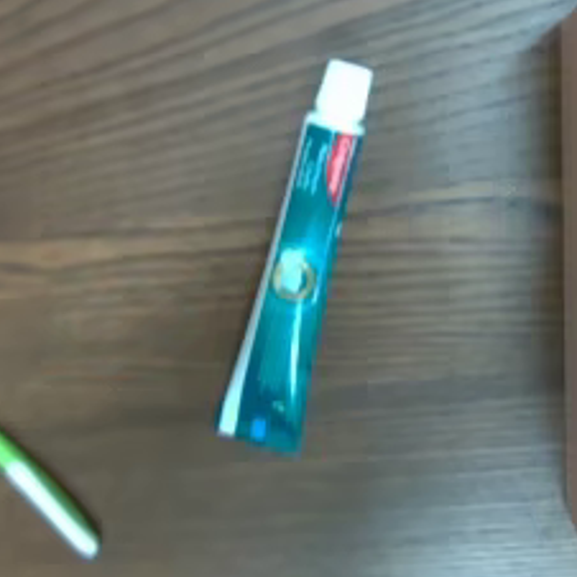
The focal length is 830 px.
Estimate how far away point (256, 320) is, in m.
0.30
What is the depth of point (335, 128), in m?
0.29
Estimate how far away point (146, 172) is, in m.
0.31
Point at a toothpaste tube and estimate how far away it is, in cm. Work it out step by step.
Position in the image: (261, 409)
Edges: (256, 443), (335, 61)
Apparent size = √((335 − 256)² + (443 − 61)²) = 390 px
Real size ≈ 14.3 cm
Distance from the camera = focal length × real size / apparent size = 830 × 14.3 / 390 = 30.4 cm
